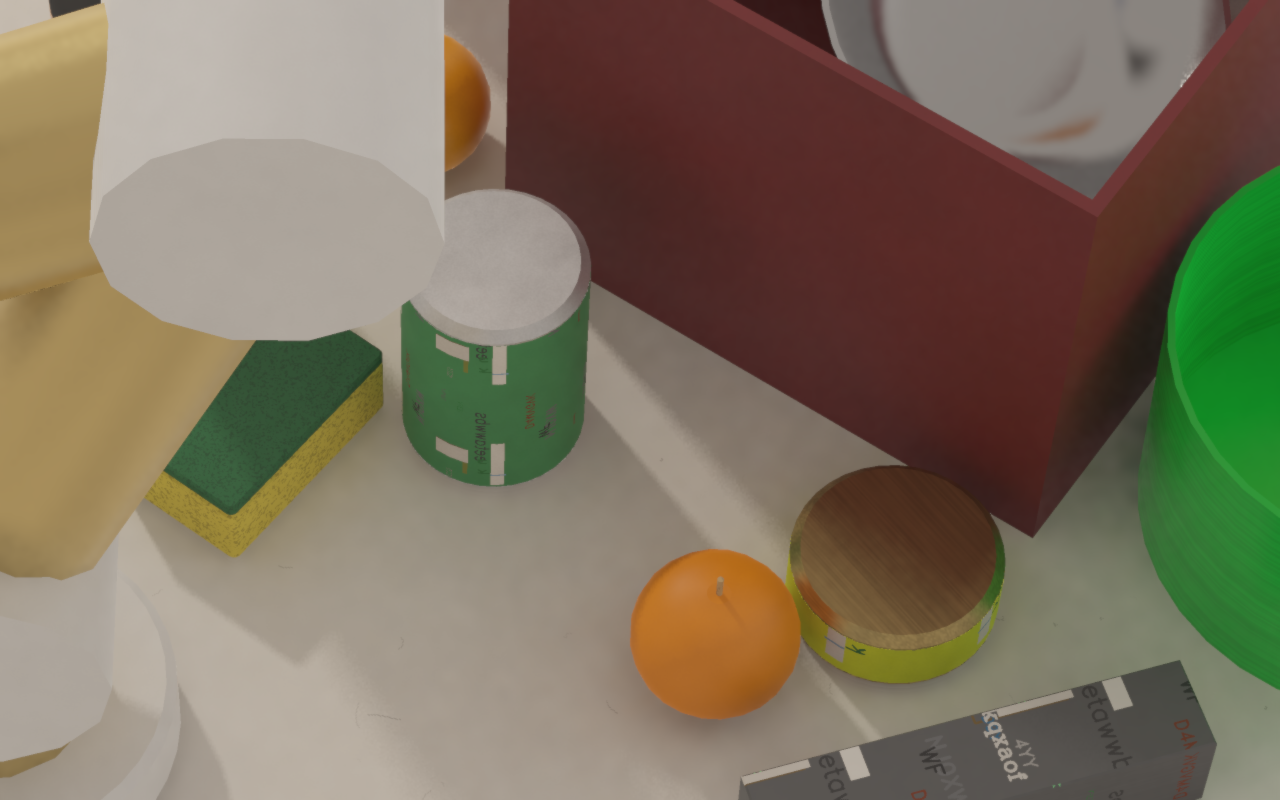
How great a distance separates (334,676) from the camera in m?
1.81

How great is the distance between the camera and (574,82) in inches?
71.69

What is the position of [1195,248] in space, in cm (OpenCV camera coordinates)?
(21.6, -5.9, 180.0)

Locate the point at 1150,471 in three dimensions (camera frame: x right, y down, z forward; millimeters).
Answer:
(202, 28, 1834)

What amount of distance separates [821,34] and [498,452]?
10.75 inches

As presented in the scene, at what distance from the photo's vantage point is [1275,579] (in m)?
1.77

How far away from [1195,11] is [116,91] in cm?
61.4

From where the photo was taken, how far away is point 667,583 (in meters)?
1.78

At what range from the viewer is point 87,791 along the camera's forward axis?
174.1cm

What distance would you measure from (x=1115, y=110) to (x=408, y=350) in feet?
1.02

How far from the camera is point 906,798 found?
1.74 metres

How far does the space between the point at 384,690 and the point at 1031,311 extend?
295mm

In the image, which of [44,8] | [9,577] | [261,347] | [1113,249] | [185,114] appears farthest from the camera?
[44,8]

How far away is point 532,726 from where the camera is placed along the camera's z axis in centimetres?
180.4

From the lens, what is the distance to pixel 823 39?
6.540ft

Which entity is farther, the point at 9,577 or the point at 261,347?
the point at 261,347

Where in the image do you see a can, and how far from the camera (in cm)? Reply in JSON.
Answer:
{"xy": [895, 574], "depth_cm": 180.7}
